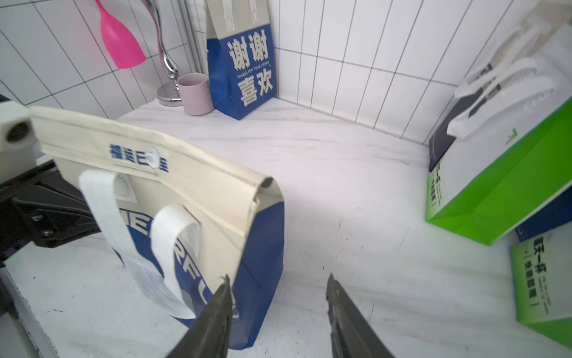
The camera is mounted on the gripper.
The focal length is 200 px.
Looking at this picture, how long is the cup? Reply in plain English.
Probably 12.5 cm.
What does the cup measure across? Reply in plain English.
Looks like 8.8 cm.
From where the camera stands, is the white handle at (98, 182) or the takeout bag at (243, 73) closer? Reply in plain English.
The white handle is closer to the camera.
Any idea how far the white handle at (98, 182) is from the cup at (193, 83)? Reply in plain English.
I get 57.1 cm.
